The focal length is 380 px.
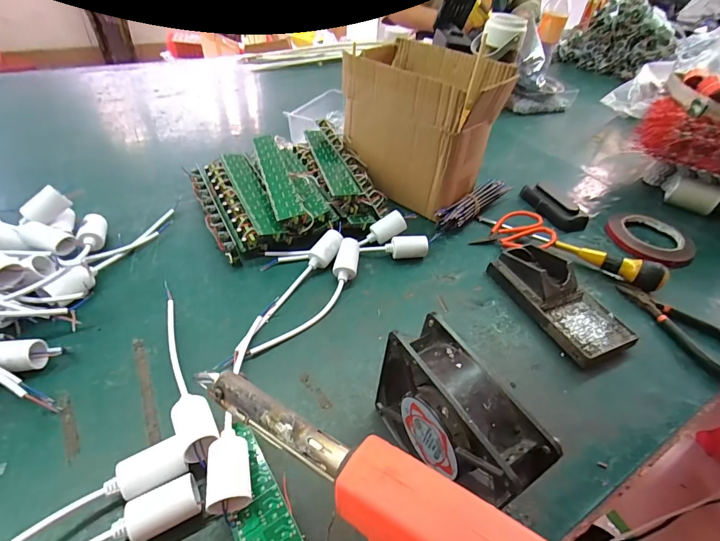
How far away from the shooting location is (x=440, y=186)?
524mm

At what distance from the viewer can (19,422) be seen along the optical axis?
0.32m

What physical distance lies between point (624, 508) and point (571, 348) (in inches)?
44.04

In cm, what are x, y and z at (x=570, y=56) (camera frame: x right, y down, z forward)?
(73.1, -74.2, 132.6)

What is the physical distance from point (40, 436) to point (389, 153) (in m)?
0.48

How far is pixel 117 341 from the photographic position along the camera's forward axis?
0.38 m

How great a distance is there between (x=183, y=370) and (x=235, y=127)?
0.54 meters

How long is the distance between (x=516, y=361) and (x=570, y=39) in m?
1.44

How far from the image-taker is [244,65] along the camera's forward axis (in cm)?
99.3

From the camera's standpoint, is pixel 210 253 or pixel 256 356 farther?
pixel 210 253

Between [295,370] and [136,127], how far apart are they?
0.62m

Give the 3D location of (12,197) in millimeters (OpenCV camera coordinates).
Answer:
(-503, -106, 551)

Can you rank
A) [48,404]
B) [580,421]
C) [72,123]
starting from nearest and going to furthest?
[48,404] < [580,421] < [72,123]

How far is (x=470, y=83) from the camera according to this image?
0.55 metres

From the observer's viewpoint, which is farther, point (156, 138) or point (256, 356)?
point (156, 138)

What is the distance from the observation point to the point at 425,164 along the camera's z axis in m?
0.52

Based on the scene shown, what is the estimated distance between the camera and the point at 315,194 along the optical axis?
0.51m

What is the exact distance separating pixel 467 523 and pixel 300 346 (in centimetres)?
28.1

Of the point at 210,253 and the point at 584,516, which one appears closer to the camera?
the point at 584,516

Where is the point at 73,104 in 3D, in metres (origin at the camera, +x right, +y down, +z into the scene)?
(-0.580, -0.335, 0.772)

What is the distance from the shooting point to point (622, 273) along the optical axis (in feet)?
1.60

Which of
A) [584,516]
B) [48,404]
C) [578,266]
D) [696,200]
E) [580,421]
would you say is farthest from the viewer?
[696,200]

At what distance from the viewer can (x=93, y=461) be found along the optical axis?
0.30 metres
